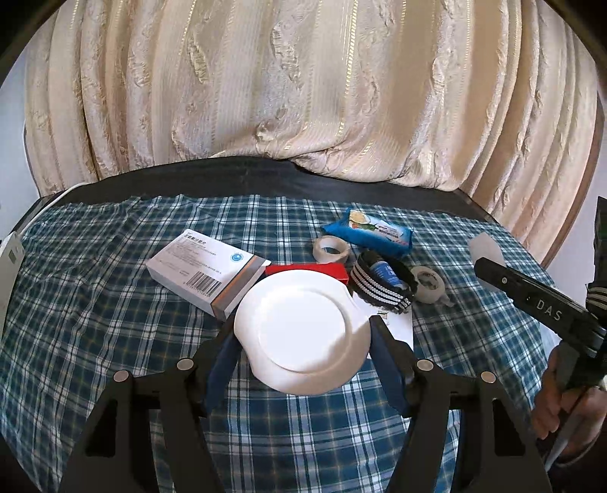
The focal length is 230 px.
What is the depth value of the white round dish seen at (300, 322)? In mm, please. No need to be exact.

I'd estimate 102 millimetres.

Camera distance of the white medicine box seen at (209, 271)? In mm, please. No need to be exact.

181 millimetres or so.

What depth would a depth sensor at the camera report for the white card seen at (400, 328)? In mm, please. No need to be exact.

It's 169 millimetres away.

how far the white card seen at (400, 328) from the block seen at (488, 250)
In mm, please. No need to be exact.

It's about 116 millimetres.

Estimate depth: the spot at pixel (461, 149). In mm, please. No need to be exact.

Approximately 453 millimetres.

